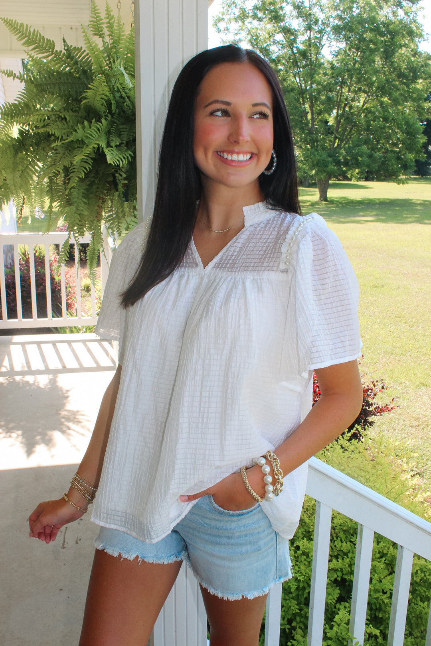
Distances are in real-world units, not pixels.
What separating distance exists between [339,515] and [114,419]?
1481mm

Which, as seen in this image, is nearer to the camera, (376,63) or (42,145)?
(42,145)

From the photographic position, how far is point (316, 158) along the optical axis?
3.89 meters

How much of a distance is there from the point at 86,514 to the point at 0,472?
1.99 feet

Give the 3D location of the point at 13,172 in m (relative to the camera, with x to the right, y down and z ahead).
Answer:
(-0.51, -0.38, 1.33)

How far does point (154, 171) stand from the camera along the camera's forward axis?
1.23 meters

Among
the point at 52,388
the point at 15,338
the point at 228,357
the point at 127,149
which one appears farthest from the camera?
the point at 15,338

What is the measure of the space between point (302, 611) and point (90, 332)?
3.60 m

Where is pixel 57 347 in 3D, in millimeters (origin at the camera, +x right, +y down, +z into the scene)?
(-1373, 209, 4590)

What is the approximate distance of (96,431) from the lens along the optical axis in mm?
1187

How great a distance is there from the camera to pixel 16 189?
4.48ft

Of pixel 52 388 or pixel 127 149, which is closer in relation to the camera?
pixel 127 149

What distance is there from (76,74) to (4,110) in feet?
0.63

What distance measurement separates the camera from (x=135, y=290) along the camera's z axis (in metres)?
1.06

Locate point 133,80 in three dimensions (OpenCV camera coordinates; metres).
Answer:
(-0.20, -0.59, 1.28)

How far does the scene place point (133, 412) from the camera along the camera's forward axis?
3.40 ft

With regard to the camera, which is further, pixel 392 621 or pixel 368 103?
pixel 368 103

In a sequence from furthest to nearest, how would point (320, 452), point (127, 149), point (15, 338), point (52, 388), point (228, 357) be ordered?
1. point (15, 338)
2. point (52, 388)
3. point (320, 452)
4. point (127, 149)
5. point (228, 357)

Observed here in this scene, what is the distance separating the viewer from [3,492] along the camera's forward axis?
2.64m

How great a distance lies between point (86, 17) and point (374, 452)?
4.13m

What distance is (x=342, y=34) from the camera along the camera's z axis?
415cm

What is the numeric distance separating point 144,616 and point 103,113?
1.08 m

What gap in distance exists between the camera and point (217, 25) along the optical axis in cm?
430
